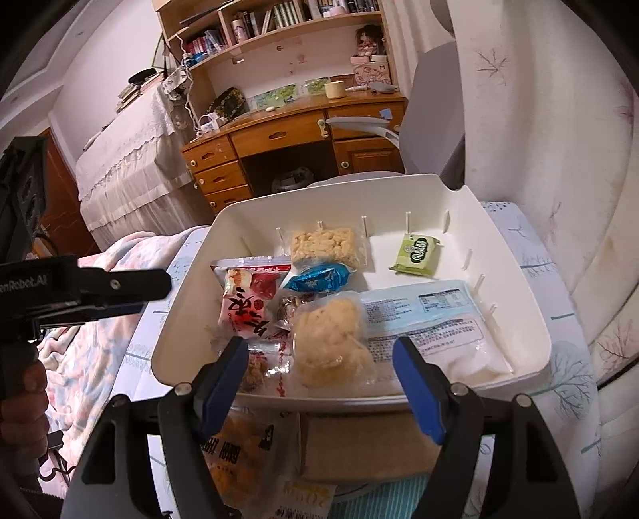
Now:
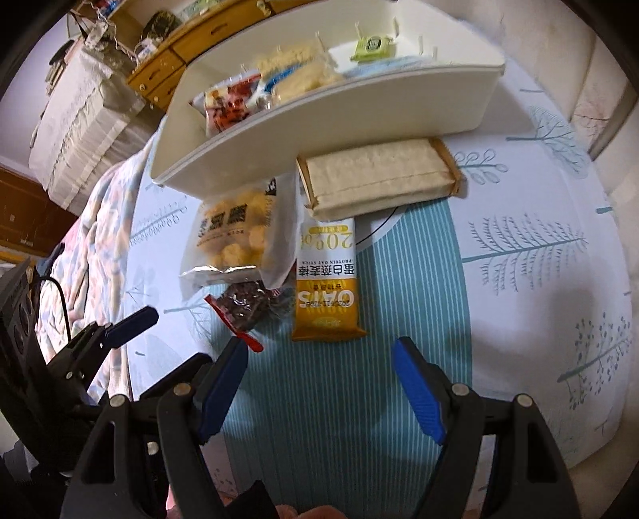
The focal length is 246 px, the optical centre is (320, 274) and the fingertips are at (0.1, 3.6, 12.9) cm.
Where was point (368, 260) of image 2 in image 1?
[338, 513]
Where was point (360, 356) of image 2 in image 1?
out of view
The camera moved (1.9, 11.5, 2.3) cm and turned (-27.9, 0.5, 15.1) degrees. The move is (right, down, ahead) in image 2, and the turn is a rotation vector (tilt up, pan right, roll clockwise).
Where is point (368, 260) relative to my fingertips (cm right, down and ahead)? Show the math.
Same point in image 1: (338, 513)
Lens distortion: too large to triangulate
Depth ~ 18.5 cm
Right of the camera = (x - centre x) * depth / focal length = (368 - 320) * 18.5 / 246 = 3.6 cm
Down from the camera = (y - centre y) * depth / focal length = (260 - 274) * 18.5 / 246 = -1.1 cm
Offset = (right, down, depth) - fingertips = (3.6, -1.1, 18.5) - (0.1, 3.6, 12.9) = (3.5, -4.7, 5.6) cm
Would the fingertips close on that exact spot? no
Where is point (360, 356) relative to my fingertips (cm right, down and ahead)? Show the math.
Same point in image 1: out of view, so can't triangulate
Depth ~ 17.6 cm
Right of the camera ~ 3.0 cm
Down from the camera ~ 6.2 cm
Offset = (right, down, depth) - fingertips = (3.0, 6.2, 17.6) - (0.1, 3.6, 12.9) = (2.9, 2.6, 4.7) cm
Would the fingertips close on that exact spot? no
